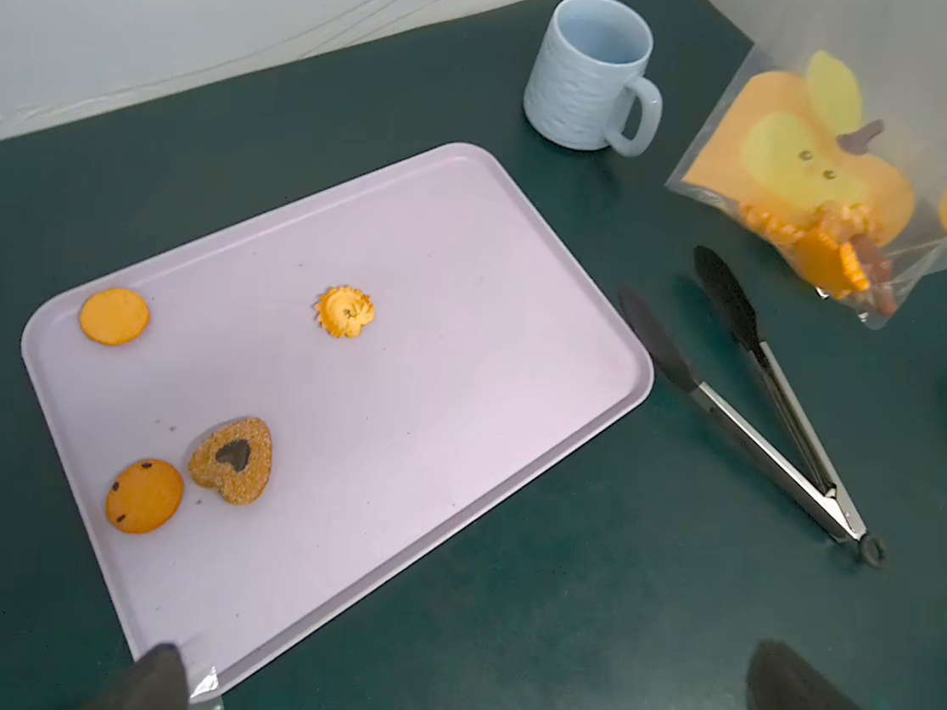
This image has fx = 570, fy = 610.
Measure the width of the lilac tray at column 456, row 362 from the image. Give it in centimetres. Approximately 27.4 cm.
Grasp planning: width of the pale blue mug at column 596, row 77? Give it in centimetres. Best guess: 11.7 cm.
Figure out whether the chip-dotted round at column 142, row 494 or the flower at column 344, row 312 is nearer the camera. The chip-dotted round is the nearer one.
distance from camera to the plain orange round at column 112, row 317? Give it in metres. Roughly 0.392 m.
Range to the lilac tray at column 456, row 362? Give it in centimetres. Roughly 42.2 cm from the viewpoint.
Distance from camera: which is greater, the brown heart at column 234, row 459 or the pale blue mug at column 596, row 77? I think the pale blue mug.
